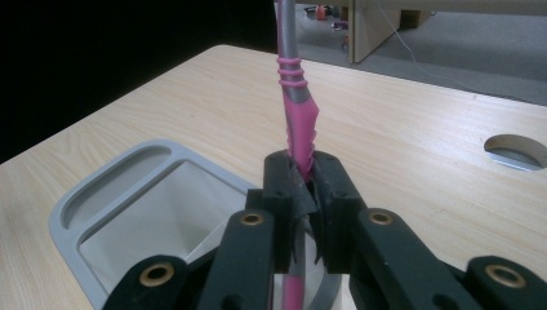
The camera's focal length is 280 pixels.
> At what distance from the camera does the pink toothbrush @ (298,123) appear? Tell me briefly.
Looking through the camera, the pink toothbrush @ (298,123) is about 3.9 in away.
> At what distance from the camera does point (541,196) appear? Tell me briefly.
Looking through the camera, point (541,196) is about 8.8 in away.
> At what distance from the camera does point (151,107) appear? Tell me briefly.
Looking through the camera, point (151,107) is about 17.7 in away.
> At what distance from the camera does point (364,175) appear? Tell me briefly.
Looking through the camera, point (364,175) is about 10.7 in away.
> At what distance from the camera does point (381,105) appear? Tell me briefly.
Looking through the camera, point (381,105) is about 13.6 in away.
